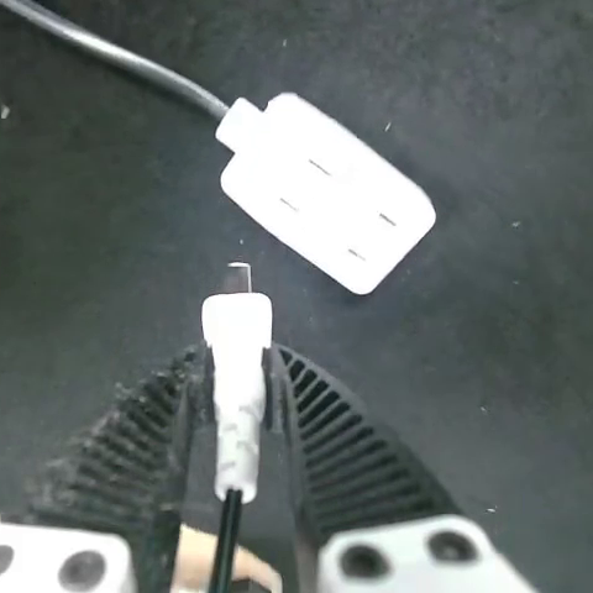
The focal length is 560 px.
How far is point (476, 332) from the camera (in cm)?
17.3
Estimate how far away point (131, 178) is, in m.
0.155
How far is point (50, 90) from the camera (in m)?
0.146
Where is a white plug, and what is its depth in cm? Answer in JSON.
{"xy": [309, 182], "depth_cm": 13.6}
